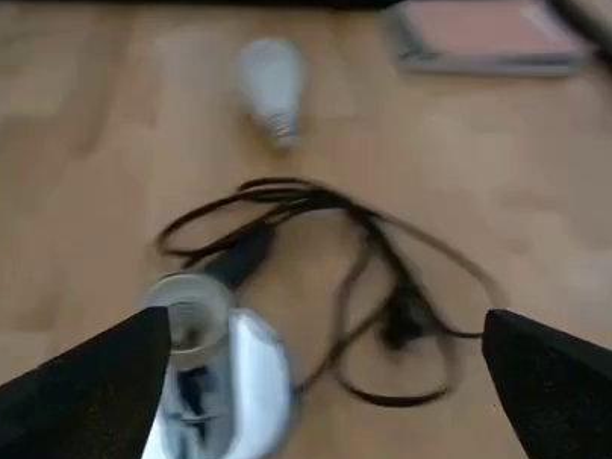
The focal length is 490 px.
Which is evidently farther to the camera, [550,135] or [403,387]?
[550,135]

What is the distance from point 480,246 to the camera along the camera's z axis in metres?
0.348

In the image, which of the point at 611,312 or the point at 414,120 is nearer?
the point at 611,312

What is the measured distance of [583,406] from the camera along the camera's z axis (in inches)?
3.10

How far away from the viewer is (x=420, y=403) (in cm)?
26.2

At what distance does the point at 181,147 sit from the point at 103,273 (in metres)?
0.132

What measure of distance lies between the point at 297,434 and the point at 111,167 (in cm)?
23.8

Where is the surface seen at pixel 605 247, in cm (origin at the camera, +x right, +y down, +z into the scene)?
(21.2, 1.3, 36.1)

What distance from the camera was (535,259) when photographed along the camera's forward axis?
0.345m

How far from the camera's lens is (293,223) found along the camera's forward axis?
34.4 centimetres

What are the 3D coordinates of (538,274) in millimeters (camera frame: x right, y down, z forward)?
(154, 31, 336)

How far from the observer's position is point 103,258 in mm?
304

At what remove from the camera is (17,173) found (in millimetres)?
349

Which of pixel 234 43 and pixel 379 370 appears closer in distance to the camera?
pixel 379 370

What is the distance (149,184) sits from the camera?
1.164 ft

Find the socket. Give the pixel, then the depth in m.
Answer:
(197, 376), 0.195 m

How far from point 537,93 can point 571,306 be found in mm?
268

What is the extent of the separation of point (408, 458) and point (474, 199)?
209 mm
